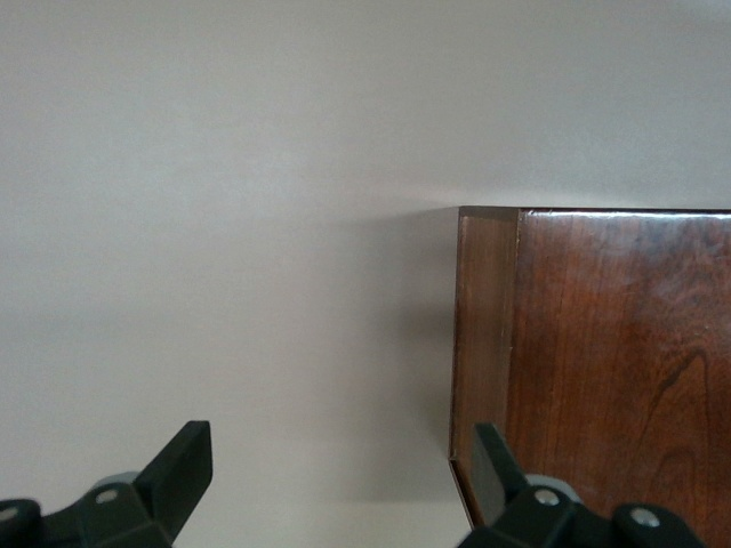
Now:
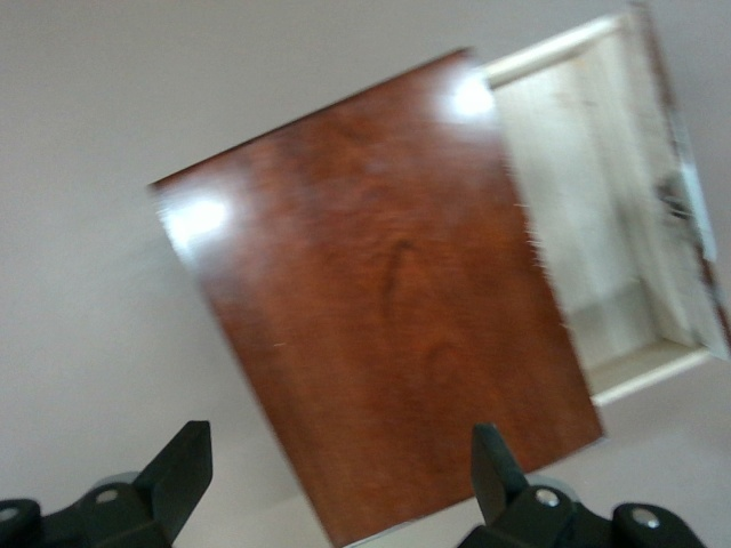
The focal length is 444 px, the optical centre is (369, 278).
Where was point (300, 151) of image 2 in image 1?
[660, 238]
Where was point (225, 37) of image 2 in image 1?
[523, 72]
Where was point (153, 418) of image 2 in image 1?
[283, 380]
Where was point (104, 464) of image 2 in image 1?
[214, 403]
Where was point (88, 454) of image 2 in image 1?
[204, 388]
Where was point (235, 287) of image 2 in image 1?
[543, 327]
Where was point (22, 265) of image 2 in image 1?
[235, 189]
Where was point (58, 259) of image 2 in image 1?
[272, 198]
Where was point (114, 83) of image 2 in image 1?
[406, 66]
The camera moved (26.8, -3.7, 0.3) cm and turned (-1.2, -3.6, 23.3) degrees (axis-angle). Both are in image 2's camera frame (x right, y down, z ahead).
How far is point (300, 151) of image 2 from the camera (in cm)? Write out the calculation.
Match in image 1: (660, 238)
Lens distortion: small
Without the rotation = (660, 238) rotated by (1.2, 3.6, -23.3) degrees = (658, 104)
Shift in x = 658 - 300 = 358 px
Pixels from centre = 658 - 369 = 289 px
Depth = (focal length · move right - pixels from centre · move ahead) / shift = (444 · 26.8 - 289 · 0.3) / 358 = (11899.2 - 86.7) / 358 = 11812.5 / 358 = 33.0 cm
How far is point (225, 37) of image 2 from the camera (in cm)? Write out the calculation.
Match in image 1: (523, 72)
Lens distortion: small
Without the rotation = (523, 72) rotated by (1.2, 3.6, -23.3) degrees = (456, 6)
Shift in x = 456 - 225 = 231 px
Pixels from centre = 456 - 369 = 87 px
Depth = (focal length · move right - pixels from centre · move ahead) / shift = (444 · 26.8 - 87 · 0.3) / 231 = (11899.2 - 26.1) / 231 = 11873.1 / 231 = 51.4 cm
